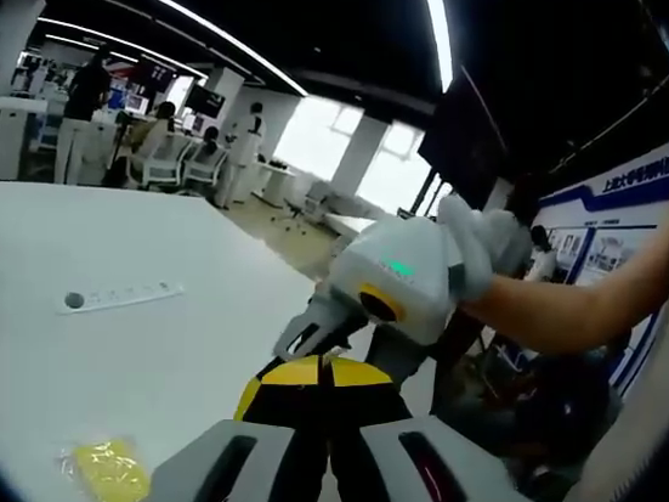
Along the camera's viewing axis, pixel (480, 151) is 0.820 meters out.
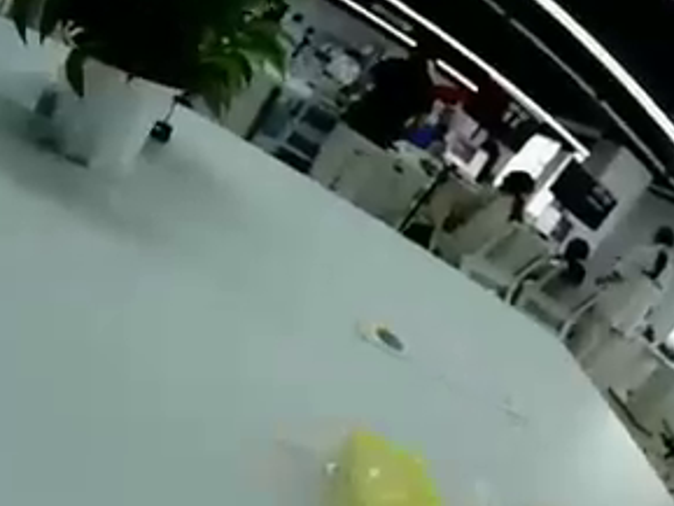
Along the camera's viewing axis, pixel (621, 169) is 5.882 meters out.
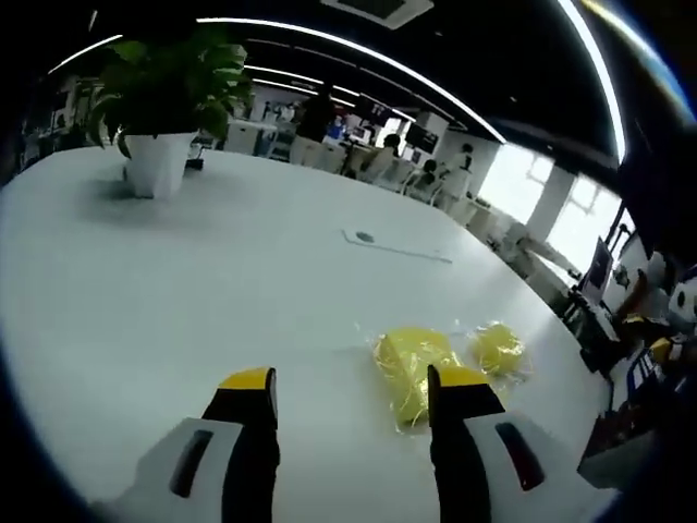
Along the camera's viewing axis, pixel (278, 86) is 4.437 meters out.
